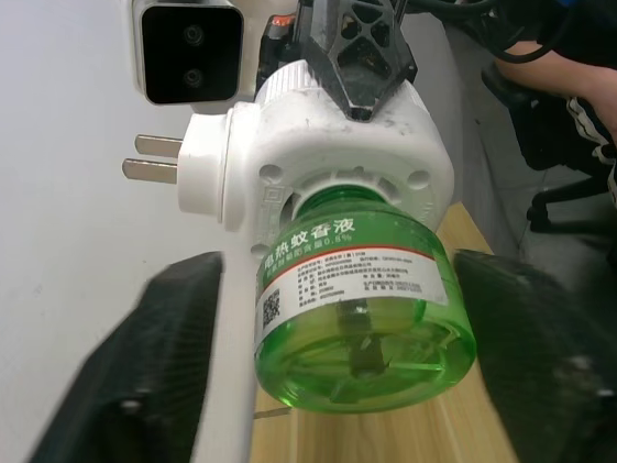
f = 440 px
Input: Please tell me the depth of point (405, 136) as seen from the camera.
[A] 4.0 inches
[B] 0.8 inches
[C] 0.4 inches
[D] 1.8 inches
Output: A
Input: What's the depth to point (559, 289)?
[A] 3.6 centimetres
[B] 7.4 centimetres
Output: B
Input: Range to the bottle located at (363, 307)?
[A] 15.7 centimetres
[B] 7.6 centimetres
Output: B
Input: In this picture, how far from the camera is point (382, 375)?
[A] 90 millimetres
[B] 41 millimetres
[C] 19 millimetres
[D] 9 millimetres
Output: A
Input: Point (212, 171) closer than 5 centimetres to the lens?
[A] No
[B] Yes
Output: A
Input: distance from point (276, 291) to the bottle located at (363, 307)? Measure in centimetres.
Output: 1.7 centimetres
